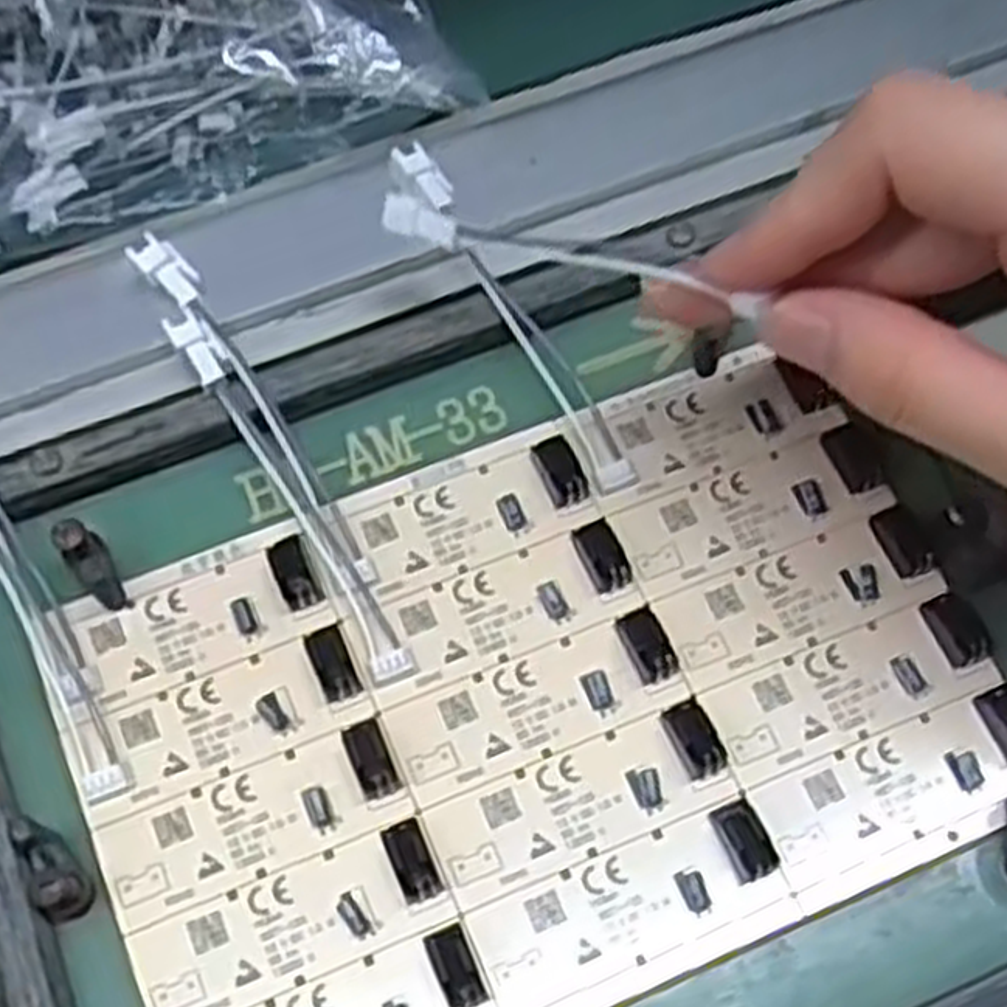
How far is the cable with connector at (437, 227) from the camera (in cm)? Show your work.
Opposite edges: (390, 155), (635, 482)
Physical size ≈ 9.7 cm
Apparent size = √((635 - 390)² + (482 - 155)²) = 409 px
Focal length ≈ 1240 px
Distance = focal length × physical size / apparent size = 1240 × 9.7 / 409 = 29.4 cm
